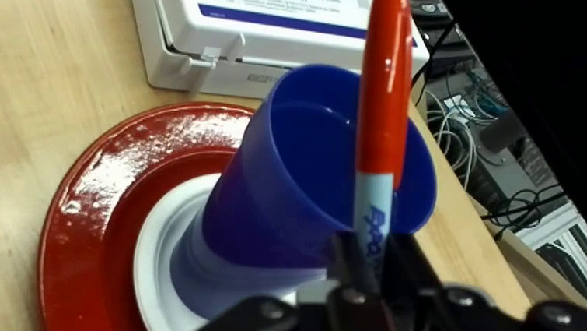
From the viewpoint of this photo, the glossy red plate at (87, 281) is twelve inches away.
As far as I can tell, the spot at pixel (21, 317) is eleven inches from the camera.
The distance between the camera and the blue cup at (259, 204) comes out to ten inches.
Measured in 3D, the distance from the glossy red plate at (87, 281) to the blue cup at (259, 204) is five inches.
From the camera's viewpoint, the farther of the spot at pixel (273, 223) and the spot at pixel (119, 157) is the spot at pixel (119, 157).
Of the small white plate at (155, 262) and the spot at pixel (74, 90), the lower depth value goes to the small white plate at (155, 262).
